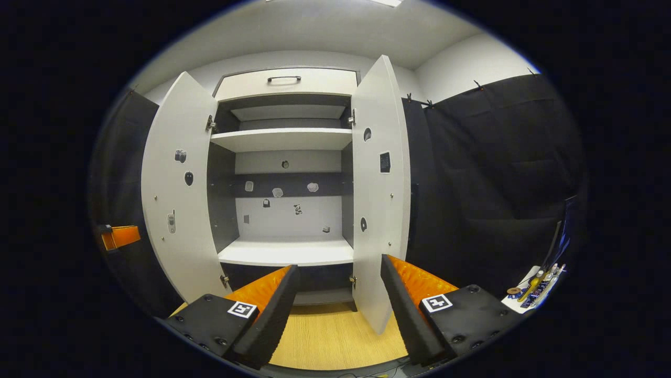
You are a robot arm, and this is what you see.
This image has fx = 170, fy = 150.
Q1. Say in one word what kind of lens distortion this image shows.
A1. Fisheye

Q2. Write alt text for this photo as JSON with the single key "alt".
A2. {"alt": "Fisheye view from a gripper with black and orange fingers facing an open white cabinet with shelves, with dark curtains at the sides"}

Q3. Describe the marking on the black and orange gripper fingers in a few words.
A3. Black-and-white square tags

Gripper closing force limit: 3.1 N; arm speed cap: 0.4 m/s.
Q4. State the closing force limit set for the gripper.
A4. 3.1 N

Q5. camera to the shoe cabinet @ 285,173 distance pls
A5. 75.8 cm

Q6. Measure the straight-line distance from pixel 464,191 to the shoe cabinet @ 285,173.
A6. 115.2 cm

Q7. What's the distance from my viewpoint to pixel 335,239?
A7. 76.6 cm

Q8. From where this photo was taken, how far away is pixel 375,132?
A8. 35.1 cm

